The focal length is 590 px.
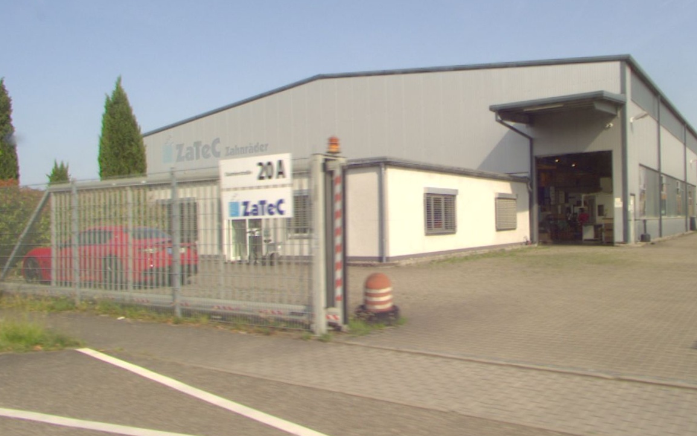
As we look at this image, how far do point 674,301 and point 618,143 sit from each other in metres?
16.8

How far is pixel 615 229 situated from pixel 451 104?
9722mm

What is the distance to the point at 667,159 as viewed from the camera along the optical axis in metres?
33.9

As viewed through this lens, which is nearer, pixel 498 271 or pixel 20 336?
pixel 20 336

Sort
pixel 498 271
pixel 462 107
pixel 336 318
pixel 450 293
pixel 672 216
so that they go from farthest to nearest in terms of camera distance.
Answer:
pixel 672 216 > pixel 462 107 > pixel 498 271 > pixel 450 293 > pixel 336 318

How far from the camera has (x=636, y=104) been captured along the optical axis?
26128 millimetres

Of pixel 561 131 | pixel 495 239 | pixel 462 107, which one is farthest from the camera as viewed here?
pixel 462 107

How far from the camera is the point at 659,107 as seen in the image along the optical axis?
31181 mm

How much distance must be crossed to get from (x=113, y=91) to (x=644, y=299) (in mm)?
19410

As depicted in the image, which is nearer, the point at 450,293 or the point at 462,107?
the point at 450,293

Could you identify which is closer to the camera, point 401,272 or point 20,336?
point 20,336

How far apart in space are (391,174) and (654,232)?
1920cm

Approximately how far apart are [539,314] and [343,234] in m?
3.36

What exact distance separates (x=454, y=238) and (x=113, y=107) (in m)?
13.3

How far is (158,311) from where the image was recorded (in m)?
9.24

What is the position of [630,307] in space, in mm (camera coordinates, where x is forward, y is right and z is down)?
(8969, 4401, 1340)

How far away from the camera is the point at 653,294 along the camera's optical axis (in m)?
10.5

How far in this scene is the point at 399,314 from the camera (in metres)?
7.80

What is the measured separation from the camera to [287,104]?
3574 centimetres

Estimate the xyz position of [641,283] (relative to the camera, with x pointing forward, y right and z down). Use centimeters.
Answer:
(1219, 623, 133)

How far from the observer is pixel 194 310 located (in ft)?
28.1

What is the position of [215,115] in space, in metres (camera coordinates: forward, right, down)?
(39.34, -8.60, -6.43)

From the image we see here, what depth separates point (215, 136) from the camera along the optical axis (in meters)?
39.4
